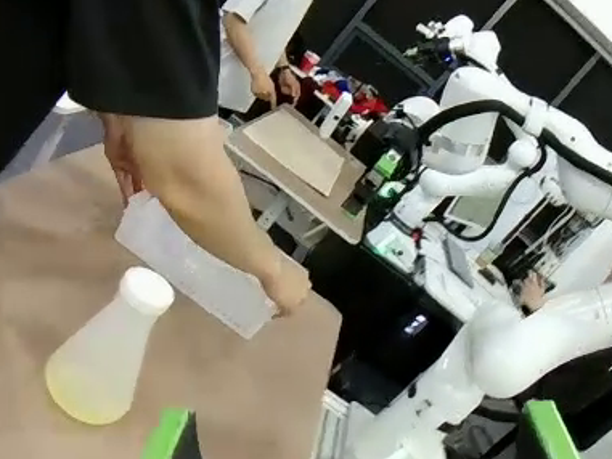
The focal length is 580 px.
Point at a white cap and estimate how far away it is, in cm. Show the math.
Pixel: (145, 288)
Edge pixels: (124, 276), (168, 306)
Span in the image = sqrt((168 - 124)^2 + (306 - 276)^2) = 53 px
Actual span ≈ 5.1 cm
Depth = focal length * actual span / span in the image = 580 * 5.1 / 53 = 55.8 cm
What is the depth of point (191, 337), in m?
0.801
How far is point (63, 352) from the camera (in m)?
0.543
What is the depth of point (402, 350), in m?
3.120
